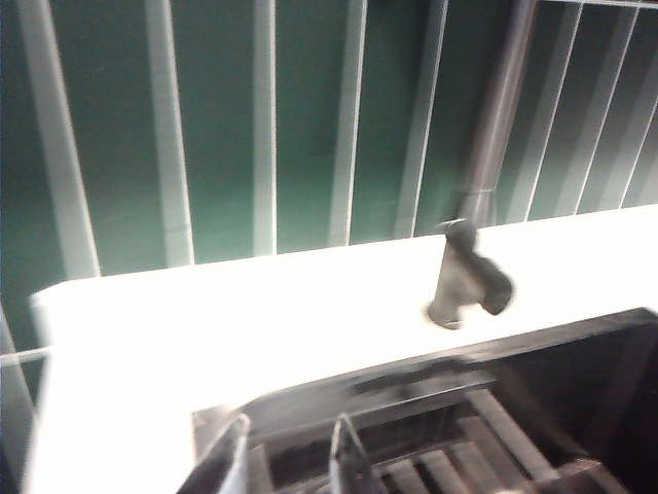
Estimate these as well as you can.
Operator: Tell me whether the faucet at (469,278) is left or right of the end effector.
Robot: Right
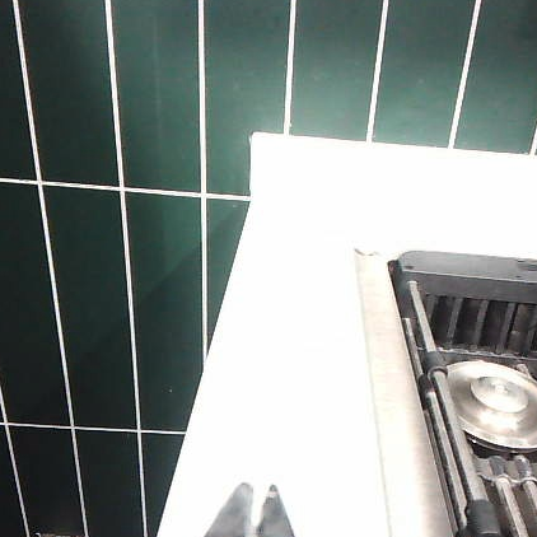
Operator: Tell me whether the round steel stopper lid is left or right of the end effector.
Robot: Right
